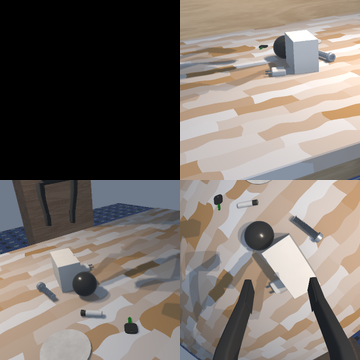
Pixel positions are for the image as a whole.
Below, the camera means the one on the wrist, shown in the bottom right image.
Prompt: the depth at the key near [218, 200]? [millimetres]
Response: 281mm

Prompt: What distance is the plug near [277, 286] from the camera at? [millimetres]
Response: 319mm

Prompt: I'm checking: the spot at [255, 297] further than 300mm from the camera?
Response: yes

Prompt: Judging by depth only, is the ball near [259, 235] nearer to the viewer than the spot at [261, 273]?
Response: yes

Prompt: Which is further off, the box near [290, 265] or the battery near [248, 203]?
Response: the battery

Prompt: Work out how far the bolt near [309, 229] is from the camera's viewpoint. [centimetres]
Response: 25.6cm

